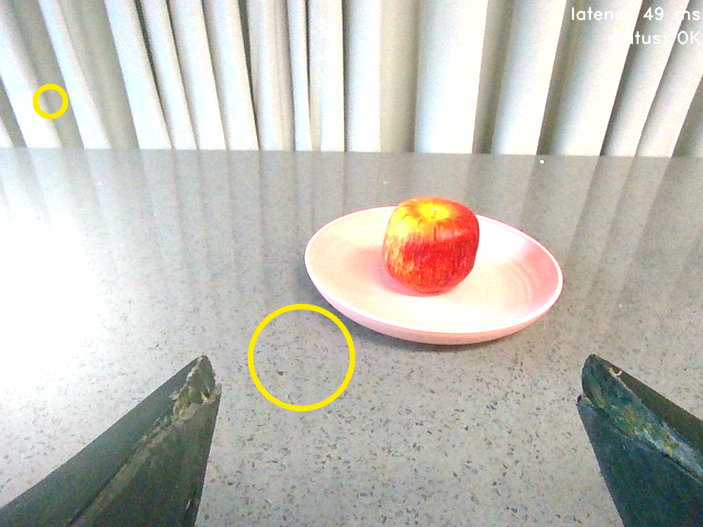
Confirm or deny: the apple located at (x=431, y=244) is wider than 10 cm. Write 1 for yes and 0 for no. 0
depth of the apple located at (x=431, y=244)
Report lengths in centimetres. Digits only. 30
